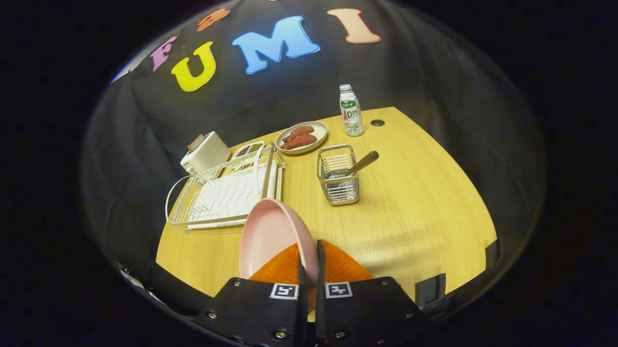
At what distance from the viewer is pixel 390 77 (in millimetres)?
493

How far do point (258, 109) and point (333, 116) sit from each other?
0.359 m

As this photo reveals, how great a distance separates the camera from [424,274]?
15.7cm

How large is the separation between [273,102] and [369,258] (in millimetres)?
735

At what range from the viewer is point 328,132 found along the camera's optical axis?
578mm

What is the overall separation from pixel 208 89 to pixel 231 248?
794mm

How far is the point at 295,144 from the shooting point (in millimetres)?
537

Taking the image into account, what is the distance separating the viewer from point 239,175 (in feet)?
1.718

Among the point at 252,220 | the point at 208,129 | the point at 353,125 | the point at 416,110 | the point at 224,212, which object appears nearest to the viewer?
the point at 252,220

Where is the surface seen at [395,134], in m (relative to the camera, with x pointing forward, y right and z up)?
(0.450, 0.269, 0.171)

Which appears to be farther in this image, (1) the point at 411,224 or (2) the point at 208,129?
(2) the point at 208,129

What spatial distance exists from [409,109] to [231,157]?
923mm

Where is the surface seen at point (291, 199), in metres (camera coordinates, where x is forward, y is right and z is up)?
(0.384, -0.053, -0.057)

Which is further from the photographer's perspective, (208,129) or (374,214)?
(208,129)

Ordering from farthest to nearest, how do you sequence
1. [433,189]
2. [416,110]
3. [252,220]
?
1. [416,110]
2. [433,189]
3. [252,220]

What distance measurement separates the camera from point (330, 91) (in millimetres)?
585

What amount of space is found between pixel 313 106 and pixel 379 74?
14.09 inches

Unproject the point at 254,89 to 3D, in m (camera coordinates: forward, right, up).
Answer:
(0.562, -0.265, 0.465)

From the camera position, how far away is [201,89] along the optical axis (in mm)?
502

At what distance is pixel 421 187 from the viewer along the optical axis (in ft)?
0.936

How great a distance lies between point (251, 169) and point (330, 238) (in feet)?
1.275

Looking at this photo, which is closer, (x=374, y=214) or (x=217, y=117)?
(x=374, y=214)

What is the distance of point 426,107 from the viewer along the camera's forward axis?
58.4 centimetres
